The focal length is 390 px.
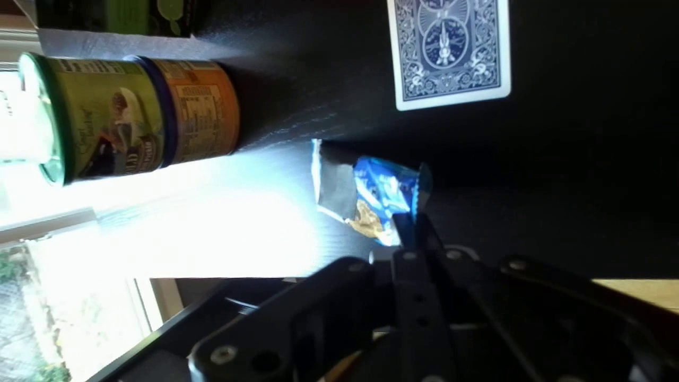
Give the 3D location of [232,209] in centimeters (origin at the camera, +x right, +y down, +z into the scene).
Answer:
(-10.0, 1.5, 35.6)

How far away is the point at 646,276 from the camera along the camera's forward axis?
0.16m

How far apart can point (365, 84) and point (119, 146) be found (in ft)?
0.55

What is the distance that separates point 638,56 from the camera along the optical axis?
0.477ft

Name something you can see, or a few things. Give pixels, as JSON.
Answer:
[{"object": "blue-wrapped granola bar", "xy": [384, 188]}]

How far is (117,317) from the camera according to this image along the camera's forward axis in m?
1.36

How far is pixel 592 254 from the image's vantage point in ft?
0.56

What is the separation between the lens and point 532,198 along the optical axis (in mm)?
182

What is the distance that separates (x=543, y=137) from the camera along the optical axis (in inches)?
6.79

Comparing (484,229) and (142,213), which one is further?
(142,213)

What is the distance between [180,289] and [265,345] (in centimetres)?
126.8

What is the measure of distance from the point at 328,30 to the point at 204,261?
0.932 feet

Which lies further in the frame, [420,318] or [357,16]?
[357,16]

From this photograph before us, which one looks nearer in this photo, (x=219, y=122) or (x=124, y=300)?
(x=219, y=122)

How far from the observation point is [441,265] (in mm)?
122

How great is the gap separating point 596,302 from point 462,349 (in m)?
0.04

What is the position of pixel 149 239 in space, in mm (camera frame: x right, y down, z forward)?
(-246, 58, 500)

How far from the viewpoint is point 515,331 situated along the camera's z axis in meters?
0.09
